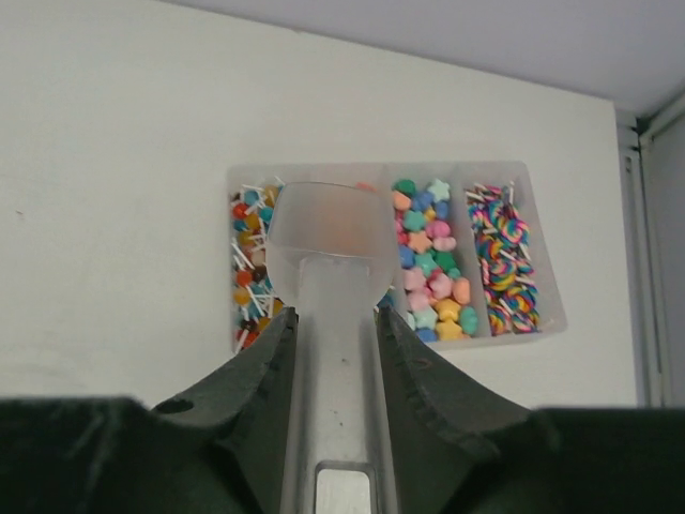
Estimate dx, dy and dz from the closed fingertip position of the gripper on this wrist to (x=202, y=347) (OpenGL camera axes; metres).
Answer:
(-0.125, -0.062, -0.266)

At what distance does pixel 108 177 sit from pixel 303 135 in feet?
0.67

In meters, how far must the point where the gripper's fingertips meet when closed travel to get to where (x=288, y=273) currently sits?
0.03

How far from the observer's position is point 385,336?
0.375ft

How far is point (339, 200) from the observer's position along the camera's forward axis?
18.6 centimetres

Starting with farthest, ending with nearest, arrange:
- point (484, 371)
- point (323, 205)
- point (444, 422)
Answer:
1. point (484, 371)
2. point (323, 205)
3. point (444, 422)

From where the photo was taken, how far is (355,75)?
0.53 m

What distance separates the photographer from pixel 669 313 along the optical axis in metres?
0.50

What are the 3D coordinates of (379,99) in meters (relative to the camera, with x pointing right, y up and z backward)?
(0.042, 0.179, -0.526)

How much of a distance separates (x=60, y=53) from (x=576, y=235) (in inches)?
23.52

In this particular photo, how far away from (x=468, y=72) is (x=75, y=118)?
0.44m

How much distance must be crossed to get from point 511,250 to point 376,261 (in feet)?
1.07

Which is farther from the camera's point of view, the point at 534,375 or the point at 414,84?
the point at 414,84

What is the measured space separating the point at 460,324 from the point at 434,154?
198mm

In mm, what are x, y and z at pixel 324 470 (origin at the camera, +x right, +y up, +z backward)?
(-4, -49, -105)

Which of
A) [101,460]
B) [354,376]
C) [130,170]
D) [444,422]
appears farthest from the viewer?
[130,170]

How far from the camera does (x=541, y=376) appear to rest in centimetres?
43.7

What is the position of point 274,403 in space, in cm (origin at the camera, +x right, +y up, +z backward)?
(-1.3, -2.7, -8.6)

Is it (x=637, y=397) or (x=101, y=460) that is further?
(x=637, y=397)

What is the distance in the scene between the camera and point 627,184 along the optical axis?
547mm

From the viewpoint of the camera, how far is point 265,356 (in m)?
0.10

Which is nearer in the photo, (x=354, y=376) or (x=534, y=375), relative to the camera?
(x=354, y=376)

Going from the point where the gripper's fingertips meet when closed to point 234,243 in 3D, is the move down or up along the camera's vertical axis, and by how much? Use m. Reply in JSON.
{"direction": "up", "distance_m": 0.031}

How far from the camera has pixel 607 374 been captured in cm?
44.4

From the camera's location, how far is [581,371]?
0.44m

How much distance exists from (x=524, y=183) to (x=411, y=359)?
0.41 m

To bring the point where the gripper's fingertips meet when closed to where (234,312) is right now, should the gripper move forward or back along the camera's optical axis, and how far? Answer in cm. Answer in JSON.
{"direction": "forward", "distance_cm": 25.0}
